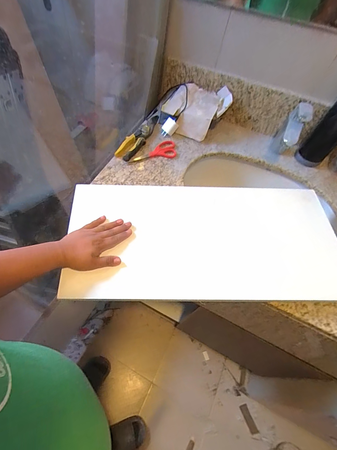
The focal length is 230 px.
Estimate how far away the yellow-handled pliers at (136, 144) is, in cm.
76.3
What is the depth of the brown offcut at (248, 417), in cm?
111.3
